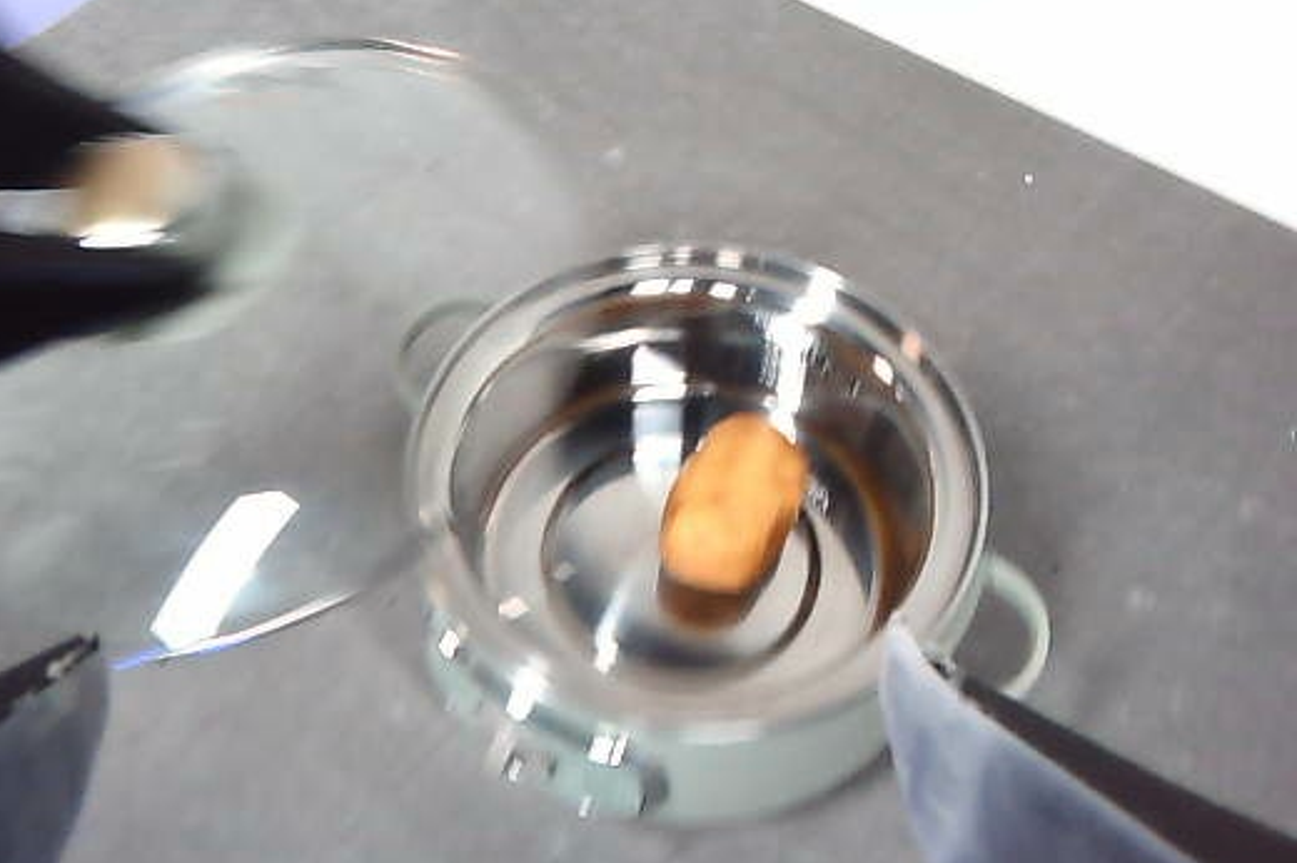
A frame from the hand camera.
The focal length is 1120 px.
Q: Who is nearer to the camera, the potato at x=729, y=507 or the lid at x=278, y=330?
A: The potato.
